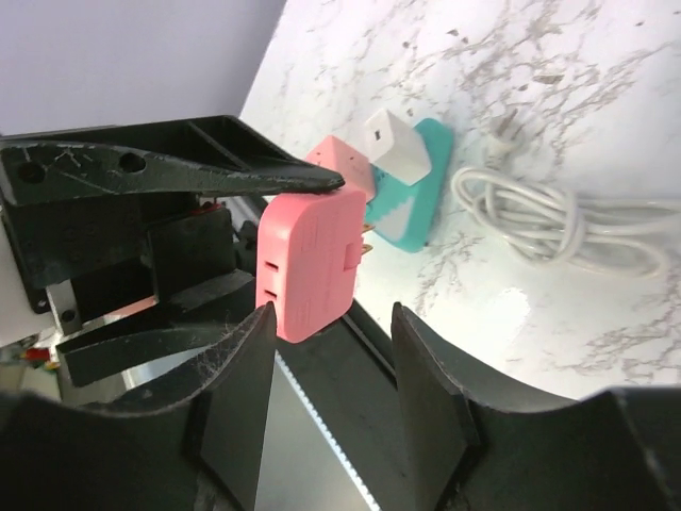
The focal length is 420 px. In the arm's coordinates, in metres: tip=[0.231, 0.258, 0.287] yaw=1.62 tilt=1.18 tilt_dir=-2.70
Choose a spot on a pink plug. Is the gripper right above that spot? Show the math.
Pink plug: at (311, 249)
Spot straight below the gripper: (559, 318)
Gap right in the picture ≈ -0.016 m
Gap up in the picture ≈ 0.026 m
Picture right, in the arm's axes = (cos(yaw), sin(yaw)) = (cos(1.62), sin(1.62)) = (-0.049, 0.999)
Picture up, in the arm's axes = (-sin(yaw), cos(yaw)) = (-0.999, -0.049)
Move = gap right × picture right + gap up × picture up = -0.016 × (-0.049, 0.999) + 0.026 × (-0.999, -0.049) = (-0.025, -0.017) m
New position = tip + move = (0.231, 0.258) + (-0.025, -0.017) = (0.206, 0.241) m
Length of the move = √((-0.025)² + (-0.017)²) = 0.030 m
Lined up (within 0.02 m)? 0.030 ≥ 0.02, so no
